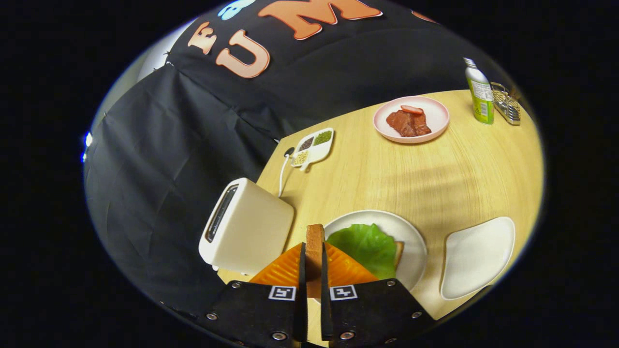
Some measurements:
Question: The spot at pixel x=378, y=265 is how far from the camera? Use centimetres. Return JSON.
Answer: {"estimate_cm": 17.3}

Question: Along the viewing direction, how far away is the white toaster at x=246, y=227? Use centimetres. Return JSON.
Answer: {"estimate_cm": 27.0}

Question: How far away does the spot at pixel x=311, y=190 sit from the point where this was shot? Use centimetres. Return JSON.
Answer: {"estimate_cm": 41.5}

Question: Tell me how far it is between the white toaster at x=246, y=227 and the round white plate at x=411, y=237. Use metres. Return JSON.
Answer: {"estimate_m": 0.279}

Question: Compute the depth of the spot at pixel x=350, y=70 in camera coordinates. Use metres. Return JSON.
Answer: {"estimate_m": 0.438}

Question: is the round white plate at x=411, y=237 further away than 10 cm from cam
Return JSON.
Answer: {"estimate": true}

